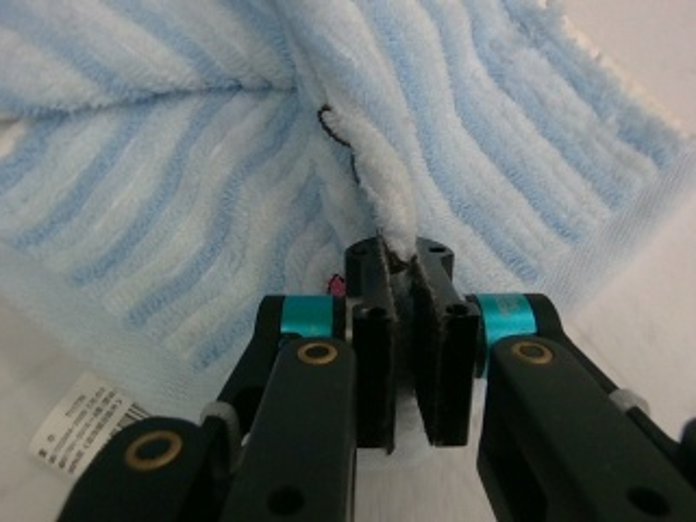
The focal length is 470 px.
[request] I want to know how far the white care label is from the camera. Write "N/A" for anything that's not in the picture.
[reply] The depth is 105 mm.
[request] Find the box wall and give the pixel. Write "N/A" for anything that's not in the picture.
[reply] N/A
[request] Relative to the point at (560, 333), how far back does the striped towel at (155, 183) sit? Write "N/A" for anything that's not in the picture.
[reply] 38 mm.
